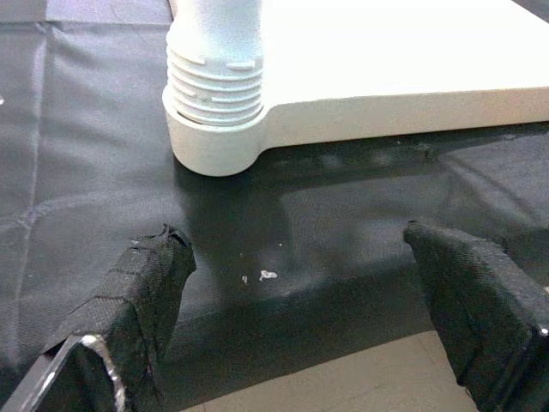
What's the distance to the point at [271, 183] from the camera position? Tell me briefly.
It's roughly 217 mm from the lens.
How far off is the point at [80, 90] from whoever took this picture? Tell me briefly.
239 mm from the camera.
Need the farther of the point at [245, 17] and the point at [43, 48] from the camera. Tell me briefly.
The point at [43, 48] is the farther one.
Next: the point at [274, 193] or the point at [144, 299], which is closer to the camera? Tell me briefly.
The point at [144, 299] is nearer the lens.
Estimate depth: the point at [479, 293]. Tell me briefly.
Estimated at 74 mm.
How far is the point at [274, 193] from the point at [43, 48]? Tell me briefly.
Close to 211 mm.
how far away is the point at [479, 293] from the point at [144, 299]
Tell me briefly.
Around 70 mm.
Distance of the point at [80, 90] relative to the point at [245, 17]? Tell me briefly.
roughly 153 mm
